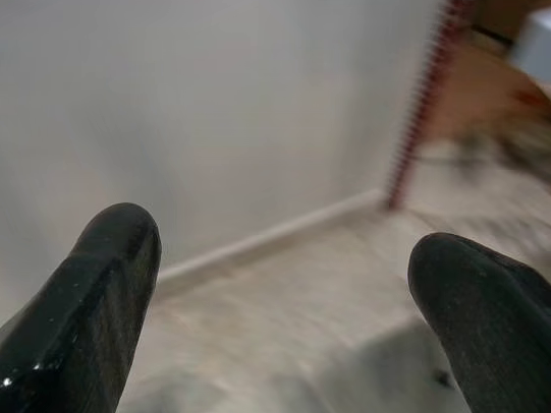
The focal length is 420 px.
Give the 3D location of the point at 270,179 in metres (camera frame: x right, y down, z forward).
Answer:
(-0.011, -0.059, 0.938)

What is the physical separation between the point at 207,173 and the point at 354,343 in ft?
1.655

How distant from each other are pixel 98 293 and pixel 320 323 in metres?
0.950

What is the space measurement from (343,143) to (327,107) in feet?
0.402

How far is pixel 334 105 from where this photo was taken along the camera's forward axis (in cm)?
89.7

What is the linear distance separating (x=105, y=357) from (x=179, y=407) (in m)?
0.870

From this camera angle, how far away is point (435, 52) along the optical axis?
0.925 meters

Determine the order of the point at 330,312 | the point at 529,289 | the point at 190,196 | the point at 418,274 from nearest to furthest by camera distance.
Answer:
the point at 529,289 → the point at 418,274 → the point at 190,196 → the point at 330,312

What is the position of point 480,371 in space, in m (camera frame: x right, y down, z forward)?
(0.038, 0.031, 0.076)

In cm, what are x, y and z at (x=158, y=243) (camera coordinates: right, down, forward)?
(-2.9, 0.9, 10.1)

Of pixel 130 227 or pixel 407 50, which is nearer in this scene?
pixel 130 227

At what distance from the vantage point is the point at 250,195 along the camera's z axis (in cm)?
93.6

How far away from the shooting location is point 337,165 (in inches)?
40.33

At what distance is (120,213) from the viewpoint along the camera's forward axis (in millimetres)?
95

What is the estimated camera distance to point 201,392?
0.848 m

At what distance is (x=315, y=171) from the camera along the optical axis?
996 mm

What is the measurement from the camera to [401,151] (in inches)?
43.00

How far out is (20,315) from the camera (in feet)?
0.195

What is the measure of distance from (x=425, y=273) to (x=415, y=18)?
2.979 ft

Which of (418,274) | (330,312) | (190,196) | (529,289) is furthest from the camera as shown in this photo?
(330,312)

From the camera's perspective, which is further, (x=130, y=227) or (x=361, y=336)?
(x=361, y=336)

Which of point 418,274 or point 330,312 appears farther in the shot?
point 330,312

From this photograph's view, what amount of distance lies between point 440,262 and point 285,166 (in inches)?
33.32
